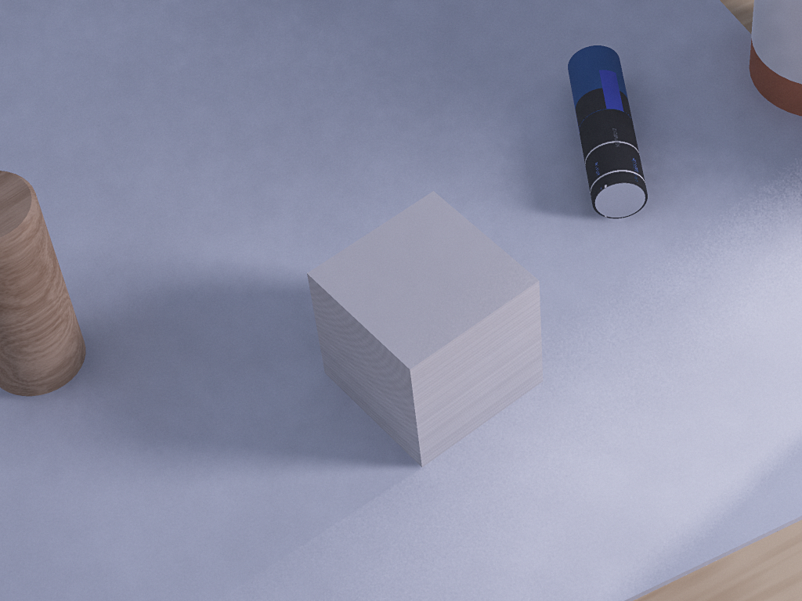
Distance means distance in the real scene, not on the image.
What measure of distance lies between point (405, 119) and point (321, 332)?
117 mm

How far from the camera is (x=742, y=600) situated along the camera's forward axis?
1.815ft

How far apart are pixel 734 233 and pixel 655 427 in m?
0.08

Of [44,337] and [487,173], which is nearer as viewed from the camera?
[44,337]

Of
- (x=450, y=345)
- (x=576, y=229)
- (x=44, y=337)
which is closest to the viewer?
(x=450, y=345)

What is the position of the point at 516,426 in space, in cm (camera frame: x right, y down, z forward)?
(3.5, 3.9, 59.5)

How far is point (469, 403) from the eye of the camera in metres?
0.58

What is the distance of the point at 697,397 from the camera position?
1.958 ft

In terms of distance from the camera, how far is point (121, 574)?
0.57m

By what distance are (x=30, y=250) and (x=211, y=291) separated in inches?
3.26

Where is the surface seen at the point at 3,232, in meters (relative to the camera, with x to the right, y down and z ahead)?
(-0.115, -0.020, 0.563)

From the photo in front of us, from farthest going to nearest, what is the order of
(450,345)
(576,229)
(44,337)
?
(576,229)
(44,337)
(450,345)

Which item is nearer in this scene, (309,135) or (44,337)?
(44,337)

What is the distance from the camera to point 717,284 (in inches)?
24.59

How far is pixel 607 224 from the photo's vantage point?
64.4 cm

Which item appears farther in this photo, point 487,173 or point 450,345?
point 487,173

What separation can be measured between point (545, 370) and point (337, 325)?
0.233ft

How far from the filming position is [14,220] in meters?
0.57

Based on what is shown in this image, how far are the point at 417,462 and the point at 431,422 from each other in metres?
0.02

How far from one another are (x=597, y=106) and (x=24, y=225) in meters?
0.20

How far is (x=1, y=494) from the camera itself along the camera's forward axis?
1.949 feet

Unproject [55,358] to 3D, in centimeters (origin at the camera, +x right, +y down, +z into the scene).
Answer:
(-10.7, 1.8, 60.7)

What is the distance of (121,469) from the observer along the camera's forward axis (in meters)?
0.60
